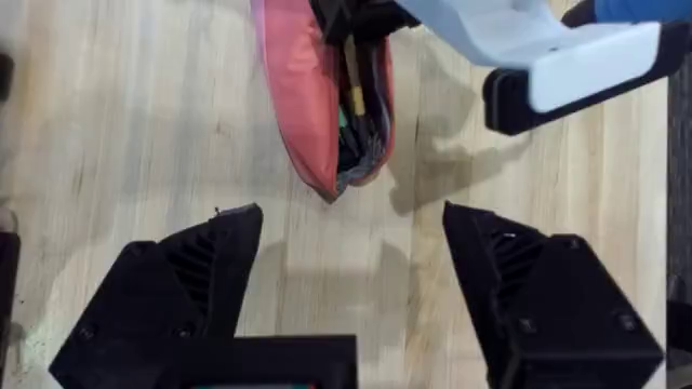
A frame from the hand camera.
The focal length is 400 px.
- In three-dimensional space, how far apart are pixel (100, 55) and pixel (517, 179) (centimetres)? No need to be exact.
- 46 cm
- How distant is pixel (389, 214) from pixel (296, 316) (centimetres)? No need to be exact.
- 14 cm
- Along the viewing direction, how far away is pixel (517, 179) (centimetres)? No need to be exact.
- 45 cm
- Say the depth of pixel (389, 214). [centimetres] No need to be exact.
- 43 cm
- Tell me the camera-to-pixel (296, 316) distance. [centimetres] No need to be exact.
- 40 cm
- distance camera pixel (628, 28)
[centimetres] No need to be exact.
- 19 cm
